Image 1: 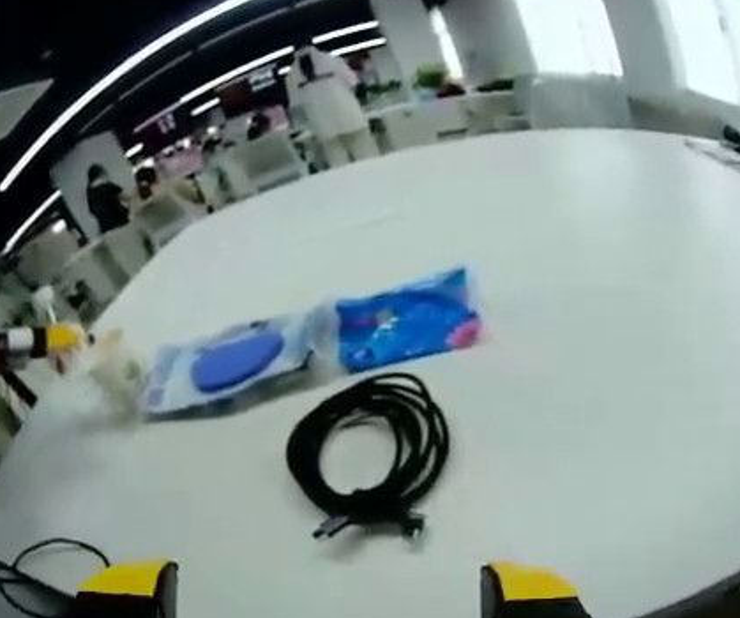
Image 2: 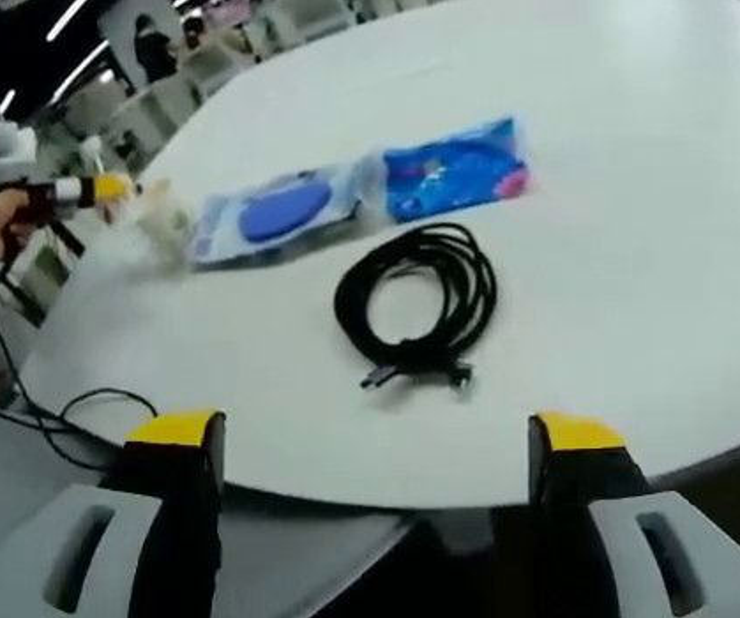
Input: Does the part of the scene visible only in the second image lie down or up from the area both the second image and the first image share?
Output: down
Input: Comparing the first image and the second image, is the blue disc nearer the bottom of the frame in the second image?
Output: no
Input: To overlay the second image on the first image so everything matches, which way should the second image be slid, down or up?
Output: down
